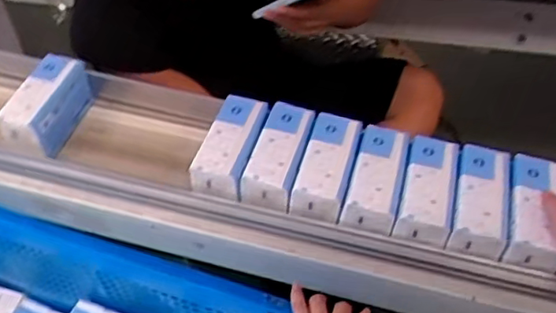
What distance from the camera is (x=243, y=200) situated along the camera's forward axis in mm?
767

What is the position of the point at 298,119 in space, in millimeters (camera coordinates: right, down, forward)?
(29, -51, 823)

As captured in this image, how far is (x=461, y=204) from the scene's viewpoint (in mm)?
727

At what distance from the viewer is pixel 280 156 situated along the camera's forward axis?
2.552 feet

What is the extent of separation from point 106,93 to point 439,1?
78.1 centimetres

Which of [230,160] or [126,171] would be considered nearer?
[230,160]

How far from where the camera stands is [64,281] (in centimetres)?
91.0

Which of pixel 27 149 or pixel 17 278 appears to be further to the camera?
pixel 17 278

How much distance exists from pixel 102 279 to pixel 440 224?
473 millimetres

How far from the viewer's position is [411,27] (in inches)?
56.88

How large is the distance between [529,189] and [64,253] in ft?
2.060

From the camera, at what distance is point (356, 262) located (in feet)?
2.536

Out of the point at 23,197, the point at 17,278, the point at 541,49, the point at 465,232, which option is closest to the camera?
the point at 465,232

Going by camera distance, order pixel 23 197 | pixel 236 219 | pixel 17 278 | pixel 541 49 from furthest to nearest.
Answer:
1. pixel 541 49
2. pixel 17 278
3. pixel 23 197
4. pixel 236 219

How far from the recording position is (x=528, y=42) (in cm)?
145.6

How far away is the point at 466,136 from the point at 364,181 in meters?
1.865

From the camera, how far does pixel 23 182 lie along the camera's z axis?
0.857 meters

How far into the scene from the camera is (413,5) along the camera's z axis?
4.355 ft

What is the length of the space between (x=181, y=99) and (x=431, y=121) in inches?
22.87

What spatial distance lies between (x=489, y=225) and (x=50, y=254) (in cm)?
59.0

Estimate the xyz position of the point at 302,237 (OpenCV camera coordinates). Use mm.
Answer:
(32, 105, 770)

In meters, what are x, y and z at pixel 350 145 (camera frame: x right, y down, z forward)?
(0.097, -0.015, 0.796)
